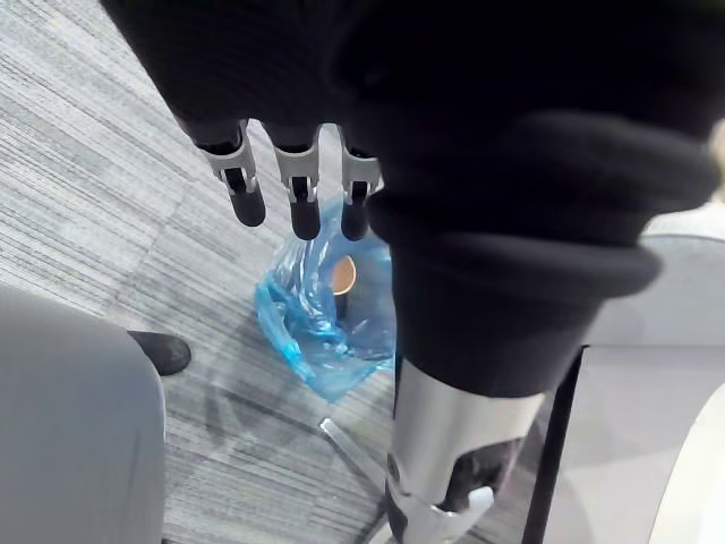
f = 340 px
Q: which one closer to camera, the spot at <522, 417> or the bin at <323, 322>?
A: It's the spot at <522, 417>.
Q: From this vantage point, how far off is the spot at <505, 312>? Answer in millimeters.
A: 60 millimeters, roughly.
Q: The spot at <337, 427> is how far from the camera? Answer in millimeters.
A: Looks like 670 millimeters.
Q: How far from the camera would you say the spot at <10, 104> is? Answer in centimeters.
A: The depth is 47.0 centimeters.
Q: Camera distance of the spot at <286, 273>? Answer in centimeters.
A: Somewhere near 41.6 centimeters.
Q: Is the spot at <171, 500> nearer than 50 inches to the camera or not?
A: yes
